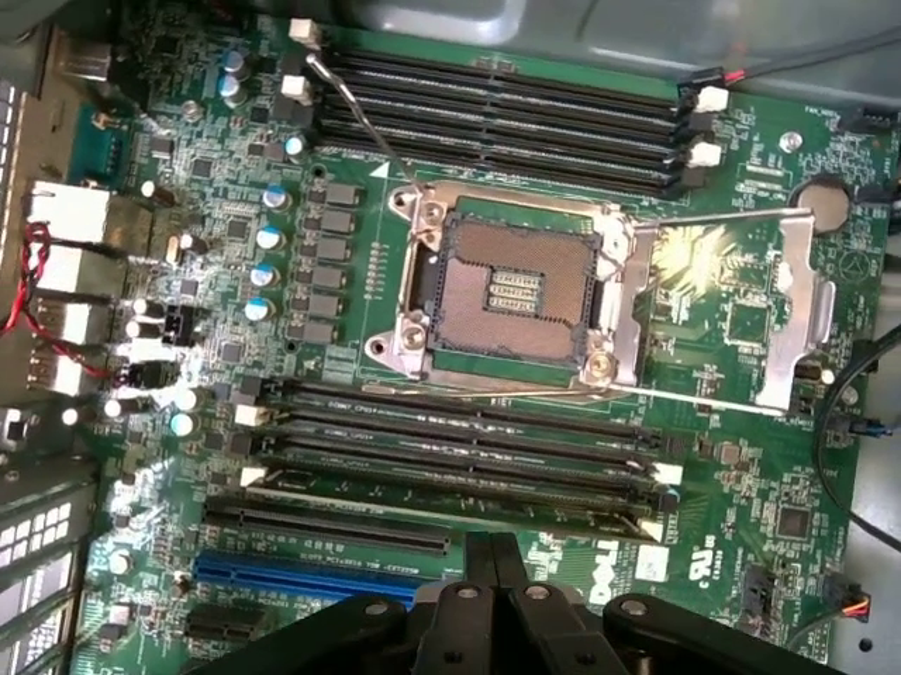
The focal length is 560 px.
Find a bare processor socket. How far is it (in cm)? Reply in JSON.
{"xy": [513, 290], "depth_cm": 21.1}
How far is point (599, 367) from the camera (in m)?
0.208
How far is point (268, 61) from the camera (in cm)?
20.9
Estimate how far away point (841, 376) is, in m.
0.185
